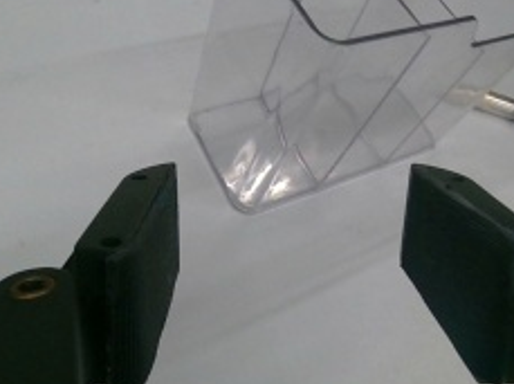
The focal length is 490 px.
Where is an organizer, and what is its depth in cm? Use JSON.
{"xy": [301, 115], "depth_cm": 15.6}
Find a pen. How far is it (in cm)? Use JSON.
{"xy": [497, 104], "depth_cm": 29.3}
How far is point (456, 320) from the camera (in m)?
0.091
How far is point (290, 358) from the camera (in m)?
0.190
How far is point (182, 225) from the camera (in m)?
0.204
